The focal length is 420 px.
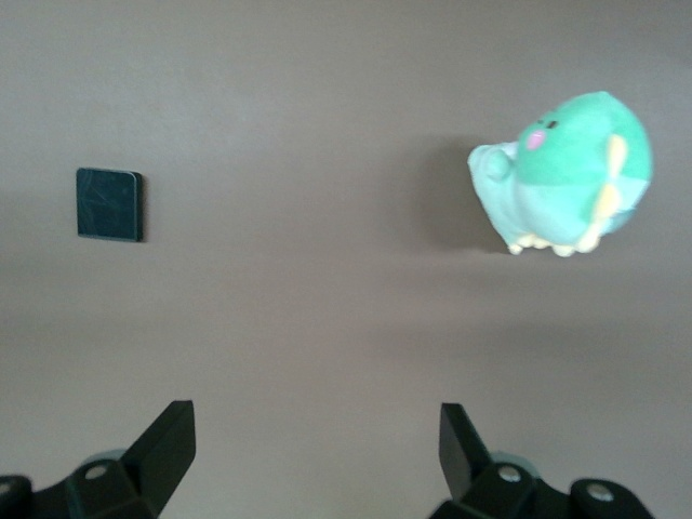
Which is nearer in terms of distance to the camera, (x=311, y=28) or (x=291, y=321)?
(x=311, y=28)

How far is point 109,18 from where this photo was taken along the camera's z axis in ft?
1.541

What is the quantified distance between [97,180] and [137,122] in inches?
3.25

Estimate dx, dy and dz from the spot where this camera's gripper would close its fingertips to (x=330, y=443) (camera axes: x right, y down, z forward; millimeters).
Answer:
(-15, 192, 411)

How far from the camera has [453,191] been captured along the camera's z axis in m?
0.507

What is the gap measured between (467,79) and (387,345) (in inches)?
13.31

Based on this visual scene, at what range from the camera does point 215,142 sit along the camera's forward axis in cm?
49.6

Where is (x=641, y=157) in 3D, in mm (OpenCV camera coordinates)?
(234, -83, 331)

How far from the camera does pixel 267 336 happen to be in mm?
544

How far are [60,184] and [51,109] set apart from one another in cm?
8.7

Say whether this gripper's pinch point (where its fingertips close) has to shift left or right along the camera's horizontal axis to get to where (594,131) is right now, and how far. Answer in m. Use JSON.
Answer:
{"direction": "right", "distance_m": 0.204}

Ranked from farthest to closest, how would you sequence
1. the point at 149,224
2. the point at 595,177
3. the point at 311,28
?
1. the point at 149,224
2. the point at 311,28
3. the point at 595,177

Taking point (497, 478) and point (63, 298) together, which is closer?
point (497, 478)

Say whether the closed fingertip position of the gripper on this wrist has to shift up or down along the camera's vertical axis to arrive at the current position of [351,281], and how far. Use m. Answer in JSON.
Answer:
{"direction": "up", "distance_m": 0.034}

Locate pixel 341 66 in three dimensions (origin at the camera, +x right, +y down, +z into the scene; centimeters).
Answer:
(-0.9, -22.4, 47.9)

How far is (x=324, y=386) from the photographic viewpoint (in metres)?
0.558

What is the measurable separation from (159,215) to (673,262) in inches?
25.42

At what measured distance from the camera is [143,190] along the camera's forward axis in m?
0.507

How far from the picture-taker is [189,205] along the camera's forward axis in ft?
1.676

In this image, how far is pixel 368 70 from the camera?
0.480m

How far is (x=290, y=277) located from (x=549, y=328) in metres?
0.342

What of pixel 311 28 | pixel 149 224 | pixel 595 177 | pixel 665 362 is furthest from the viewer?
pixel 665 362

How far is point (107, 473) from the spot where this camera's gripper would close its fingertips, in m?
0.077

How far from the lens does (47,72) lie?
0.481 m

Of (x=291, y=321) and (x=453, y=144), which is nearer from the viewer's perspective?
(x=453, y=144)

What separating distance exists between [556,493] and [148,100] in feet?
1.767

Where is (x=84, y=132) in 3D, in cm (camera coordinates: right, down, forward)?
(-31.4, -15.3, 49.4)
